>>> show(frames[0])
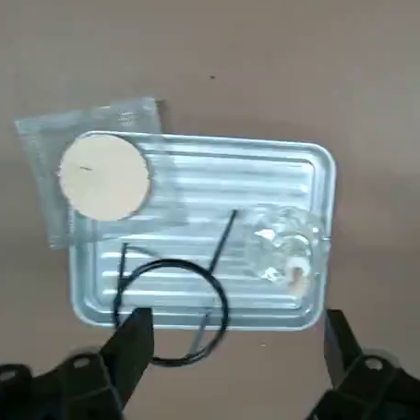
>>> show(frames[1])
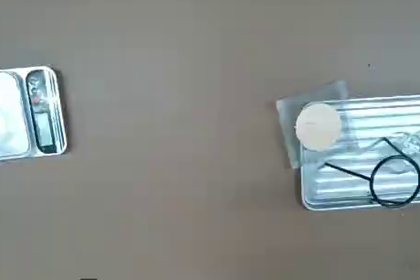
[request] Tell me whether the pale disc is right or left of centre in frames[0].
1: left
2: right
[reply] 1
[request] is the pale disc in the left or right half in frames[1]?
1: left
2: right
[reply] 2
